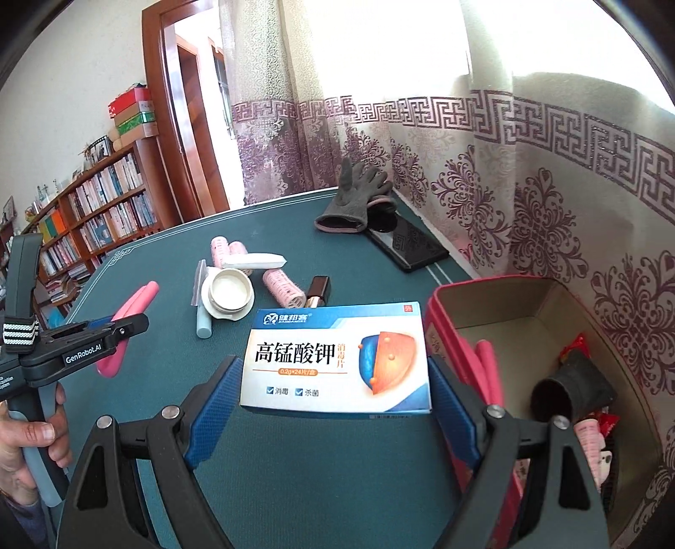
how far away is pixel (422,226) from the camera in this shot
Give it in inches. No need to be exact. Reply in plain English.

About 16 inches.

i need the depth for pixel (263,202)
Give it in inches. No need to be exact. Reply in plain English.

The camera is 23 inches from pixel (263,202).

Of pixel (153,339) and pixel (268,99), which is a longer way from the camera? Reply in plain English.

Pixel (268,99) is farther.

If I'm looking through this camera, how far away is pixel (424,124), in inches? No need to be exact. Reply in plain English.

Its depth is about 12 inches.

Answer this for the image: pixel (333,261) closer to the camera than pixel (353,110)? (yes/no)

yes

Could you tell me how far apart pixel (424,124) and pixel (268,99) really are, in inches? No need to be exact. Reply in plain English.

It's about 15 inches.

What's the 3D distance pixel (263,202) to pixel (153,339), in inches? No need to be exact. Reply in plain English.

They're about 16 inches apart.

